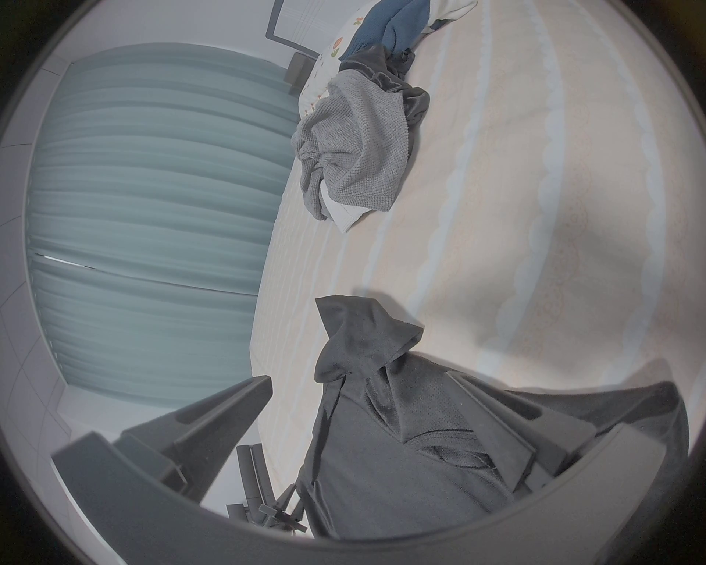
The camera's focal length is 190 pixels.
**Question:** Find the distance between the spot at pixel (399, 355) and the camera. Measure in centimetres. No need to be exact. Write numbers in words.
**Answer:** Fifteen centimetres

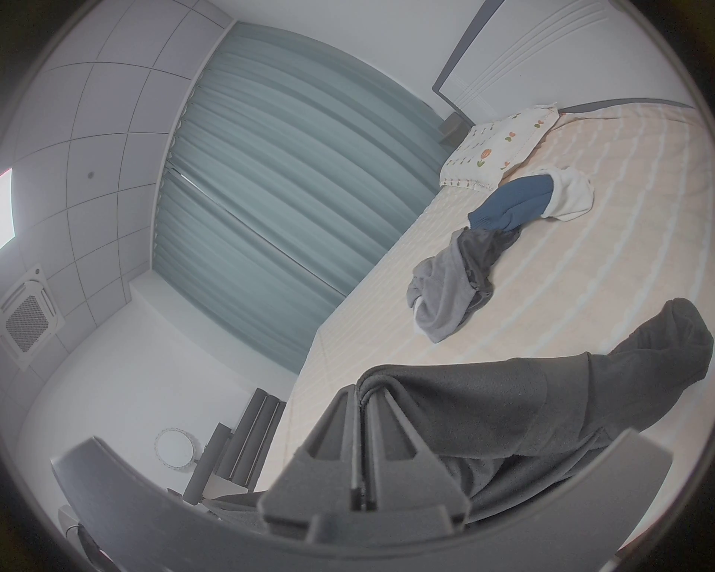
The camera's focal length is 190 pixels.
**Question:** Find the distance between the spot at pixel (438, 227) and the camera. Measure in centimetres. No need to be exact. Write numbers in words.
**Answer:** Eighty centimetres

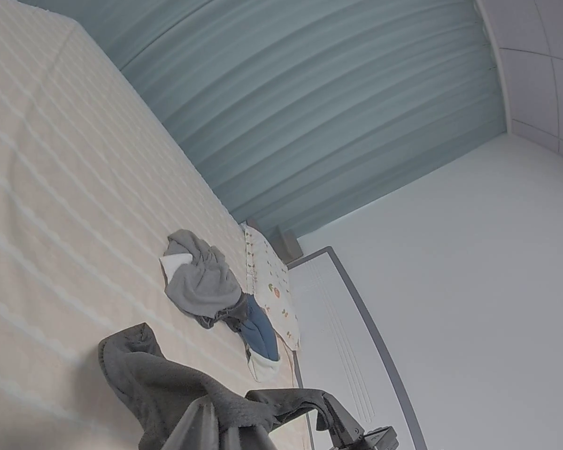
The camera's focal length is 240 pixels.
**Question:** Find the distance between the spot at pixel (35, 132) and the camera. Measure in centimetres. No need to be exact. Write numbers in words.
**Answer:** Thirty-two centimetres

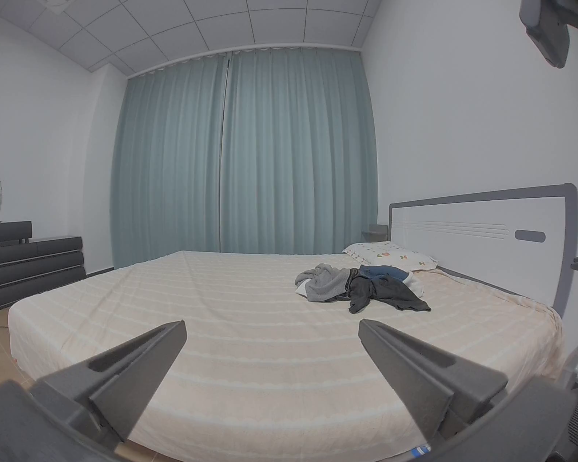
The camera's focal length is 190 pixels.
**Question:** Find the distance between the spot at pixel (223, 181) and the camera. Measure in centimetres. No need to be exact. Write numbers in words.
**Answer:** One hundred eighty-nine centimetres

